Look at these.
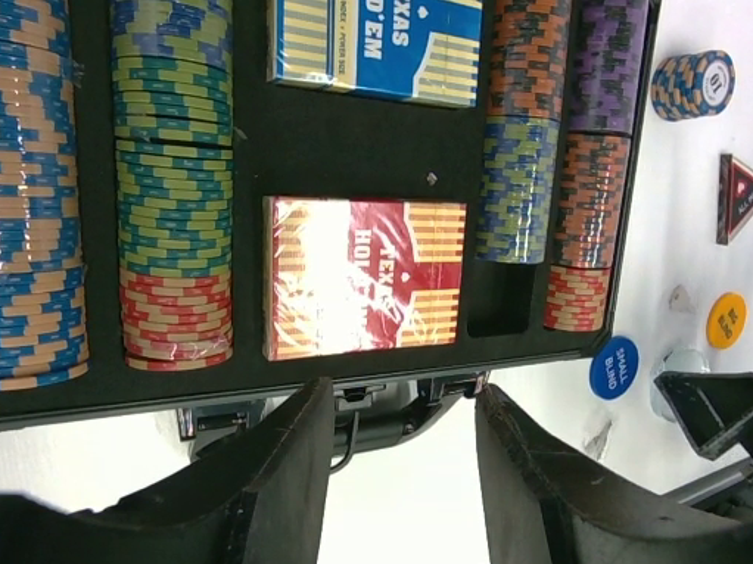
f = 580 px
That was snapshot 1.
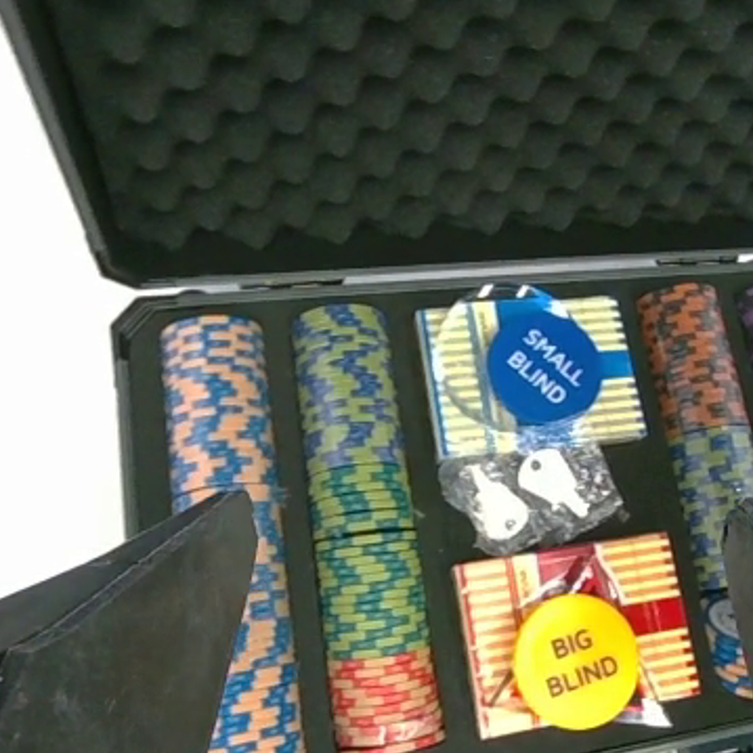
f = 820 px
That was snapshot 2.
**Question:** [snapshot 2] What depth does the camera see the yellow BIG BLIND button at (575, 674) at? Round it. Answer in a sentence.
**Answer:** The z-distance from the camera to the yellow BIG BLIND button at (575, 674) is 0.30 meters.

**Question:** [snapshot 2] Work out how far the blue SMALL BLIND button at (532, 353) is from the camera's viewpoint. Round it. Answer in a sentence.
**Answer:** The range from the camera to the blue SMALL BLIND button at (532, 353) is 0.33 meters.

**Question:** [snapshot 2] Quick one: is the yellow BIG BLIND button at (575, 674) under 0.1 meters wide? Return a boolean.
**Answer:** true

